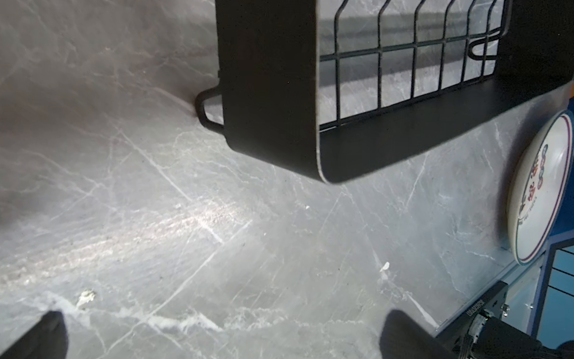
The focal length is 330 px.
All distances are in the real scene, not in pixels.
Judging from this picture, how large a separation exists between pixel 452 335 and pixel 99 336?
43.0 centimetres

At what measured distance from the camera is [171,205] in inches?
5.95

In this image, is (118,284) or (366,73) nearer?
(118,284)

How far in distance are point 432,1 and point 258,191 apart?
0.629 ft

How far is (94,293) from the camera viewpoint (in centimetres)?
13.6

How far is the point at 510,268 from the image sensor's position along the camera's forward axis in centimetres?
58.6

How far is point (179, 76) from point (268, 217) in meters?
0.096

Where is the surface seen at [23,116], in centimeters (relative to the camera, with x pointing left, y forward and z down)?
(9.4, 10.0, -2.1)

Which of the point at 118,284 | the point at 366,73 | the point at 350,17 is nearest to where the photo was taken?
the point at 118,284

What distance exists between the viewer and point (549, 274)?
28.50 inches

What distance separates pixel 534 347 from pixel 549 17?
365 mm

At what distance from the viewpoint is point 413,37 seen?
0.250 meters

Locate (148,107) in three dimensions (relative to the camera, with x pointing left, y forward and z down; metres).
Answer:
(0.060, 0.131, -0.029)

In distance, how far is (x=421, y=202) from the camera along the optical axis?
1.076ft

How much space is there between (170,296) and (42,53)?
0.121m

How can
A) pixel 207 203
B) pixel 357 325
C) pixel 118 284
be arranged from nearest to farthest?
pixel 118 284
pixel 207 203
pixel 357 325

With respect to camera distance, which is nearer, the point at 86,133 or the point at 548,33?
the point at 86,133

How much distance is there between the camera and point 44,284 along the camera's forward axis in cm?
12.1

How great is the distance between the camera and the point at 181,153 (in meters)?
0.148

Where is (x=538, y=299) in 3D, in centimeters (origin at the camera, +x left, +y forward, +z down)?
(-46.4, 74.3, 20.5)

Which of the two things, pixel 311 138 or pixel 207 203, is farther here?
pixel 207 203

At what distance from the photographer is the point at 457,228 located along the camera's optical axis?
1.326 feet

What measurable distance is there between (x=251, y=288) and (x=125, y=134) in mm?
120
